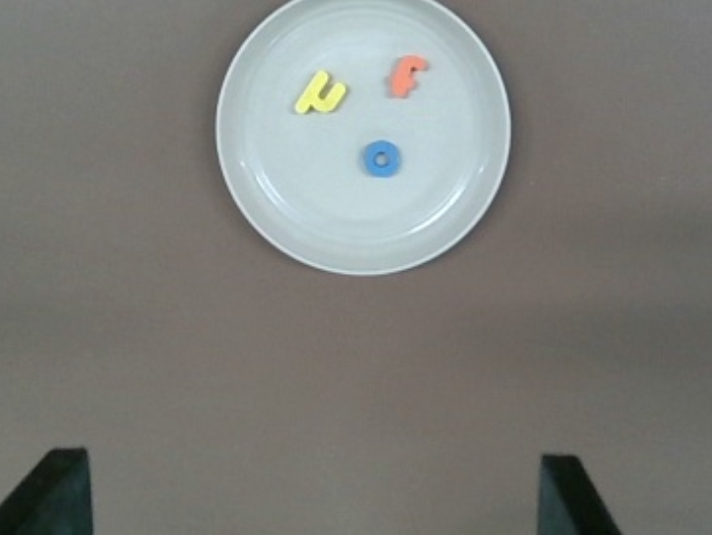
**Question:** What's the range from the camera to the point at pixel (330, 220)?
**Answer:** around 54.7 cm

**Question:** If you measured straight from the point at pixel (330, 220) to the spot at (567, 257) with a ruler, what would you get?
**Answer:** around 17.4 cm

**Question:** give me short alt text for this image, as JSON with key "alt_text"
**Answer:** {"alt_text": "Top-down view of a pale round plate holding three small colored letter-shaped pieces on a brown-grey surface, with dark gripper tips at the bottom corners"}

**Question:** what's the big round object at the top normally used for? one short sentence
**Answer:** It's a plate, normally used for serving or eating food.

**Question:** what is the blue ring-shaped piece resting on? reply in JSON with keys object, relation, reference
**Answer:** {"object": "blue ring-shaped piece", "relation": "on", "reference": "plate"}

